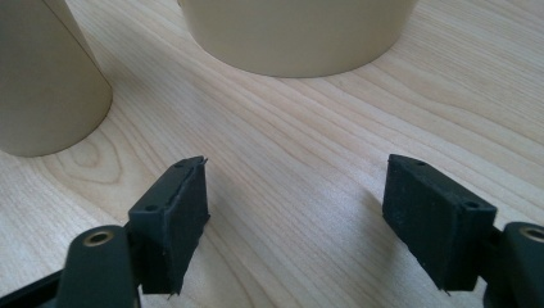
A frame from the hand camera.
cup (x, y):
(39, 82)
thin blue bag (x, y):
not found
